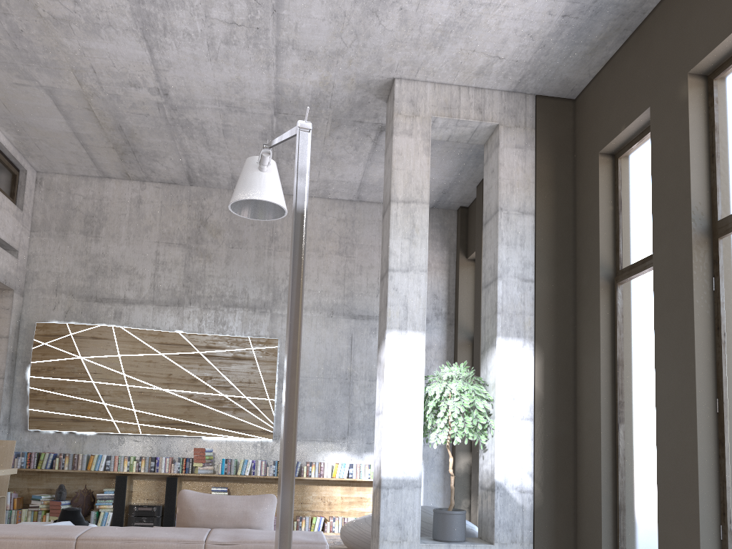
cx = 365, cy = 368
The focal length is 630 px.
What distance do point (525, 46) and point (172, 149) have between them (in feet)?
15.7

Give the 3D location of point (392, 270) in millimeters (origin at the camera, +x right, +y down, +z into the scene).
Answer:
(271, -994, 6335)

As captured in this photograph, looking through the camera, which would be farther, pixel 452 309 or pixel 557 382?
pixel 452 309

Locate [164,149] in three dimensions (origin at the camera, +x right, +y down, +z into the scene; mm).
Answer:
(-2695, -2945, 8396)

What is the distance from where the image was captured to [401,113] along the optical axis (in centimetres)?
654

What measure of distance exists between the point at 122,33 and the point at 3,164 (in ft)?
11.6

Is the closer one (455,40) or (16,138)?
(455,40)

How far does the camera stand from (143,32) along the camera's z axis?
5998mm

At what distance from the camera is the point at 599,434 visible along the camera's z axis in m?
5.93

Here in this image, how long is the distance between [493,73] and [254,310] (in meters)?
4.79

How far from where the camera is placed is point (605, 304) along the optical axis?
239 inches

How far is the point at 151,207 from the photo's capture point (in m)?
9.46

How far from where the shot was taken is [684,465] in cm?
468

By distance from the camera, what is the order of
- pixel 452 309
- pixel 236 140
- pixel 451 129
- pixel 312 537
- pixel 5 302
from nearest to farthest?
pixel 312 537, pixel 451 129, pixel 236 140, pixel 5 302, pixel 452 309

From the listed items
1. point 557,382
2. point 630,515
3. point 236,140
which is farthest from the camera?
point 236,140

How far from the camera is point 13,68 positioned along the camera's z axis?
263 inches

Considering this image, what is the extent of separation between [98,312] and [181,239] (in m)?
1.62

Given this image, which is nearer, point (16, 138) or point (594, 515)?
point (594, 515)

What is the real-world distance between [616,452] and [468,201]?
17.2 ft

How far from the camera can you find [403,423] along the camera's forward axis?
243 inches

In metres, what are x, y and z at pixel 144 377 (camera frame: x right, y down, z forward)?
(-3.17, 0.12, 8.99)

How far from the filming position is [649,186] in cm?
569

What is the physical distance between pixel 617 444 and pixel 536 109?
3.66m
